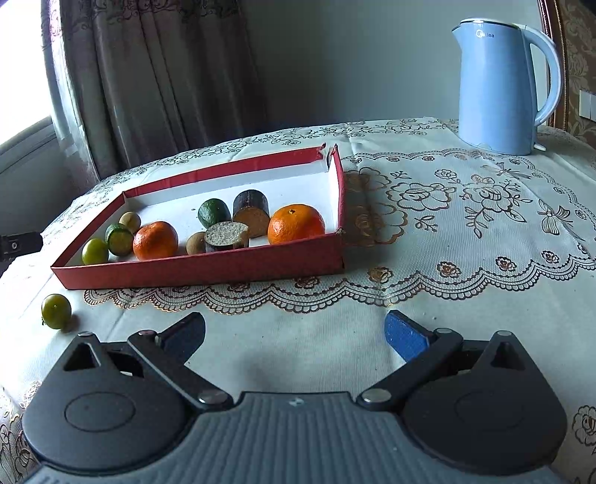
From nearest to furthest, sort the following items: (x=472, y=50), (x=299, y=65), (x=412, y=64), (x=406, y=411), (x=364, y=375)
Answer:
(x=406, y=411) < (x=364, y=375) < (x=472, y=50) < (x=412, y=64) < (x=299, y=65)

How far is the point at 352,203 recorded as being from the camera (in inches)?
10.76

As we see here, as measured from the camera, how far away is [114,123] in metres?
0.658

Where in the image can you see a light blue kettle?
[501, 86]

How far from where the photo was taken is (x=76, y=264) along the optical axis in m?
0.265

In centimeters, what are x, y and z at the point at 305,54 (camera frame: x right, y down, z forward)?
(4.4, -82.2, 97.9)

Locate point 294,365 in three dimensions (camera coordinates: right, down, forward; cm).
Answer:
(0.0, 6.5, 14.5)

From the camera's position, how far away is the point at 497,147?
1.128 ft

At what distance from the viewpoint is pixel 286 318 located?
174 mm

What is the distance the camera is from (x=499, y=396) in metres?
0.046

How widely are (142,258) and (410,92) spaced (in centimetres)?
103.4

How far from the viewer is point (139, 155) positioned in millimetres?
756

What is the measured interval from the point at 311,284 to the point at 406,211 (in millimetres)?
123

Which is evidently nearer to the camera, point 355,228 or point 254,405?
point 254,405

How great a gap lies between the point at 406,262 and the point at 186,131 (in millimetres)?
970

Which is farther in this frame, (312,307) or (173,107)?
(173,107)

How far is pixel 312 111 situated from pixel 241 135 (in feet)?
1.119

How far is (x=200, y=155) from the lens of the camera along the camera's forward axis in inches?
21.93
